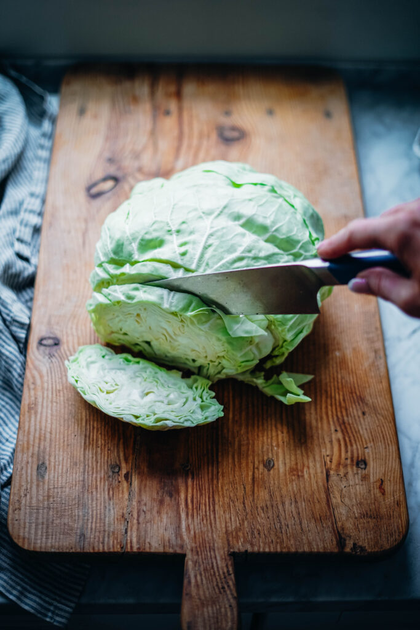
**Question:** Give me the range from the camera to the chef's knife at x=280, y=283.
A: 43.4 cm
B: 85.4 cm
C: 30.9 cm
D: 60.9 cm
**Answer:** D

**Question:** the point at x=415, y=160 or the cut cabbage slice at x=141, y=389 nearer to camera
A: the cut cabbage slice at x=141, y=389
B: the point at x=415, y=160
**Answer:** A

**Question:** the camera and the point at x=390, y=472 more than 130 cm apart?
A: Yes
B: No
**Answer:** B

